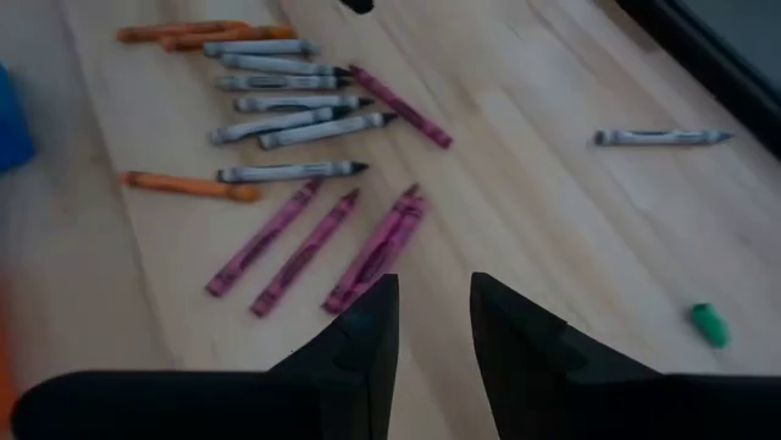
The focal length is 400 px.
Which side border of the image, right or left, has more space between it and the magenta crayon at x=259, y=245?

Right.

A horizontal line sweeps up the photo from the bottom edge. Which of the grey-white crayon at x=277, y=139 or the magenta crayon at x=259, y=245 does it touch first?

The magenta crayon.

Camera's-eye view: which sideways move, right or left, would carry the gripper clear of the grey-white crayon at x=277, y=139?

Right.

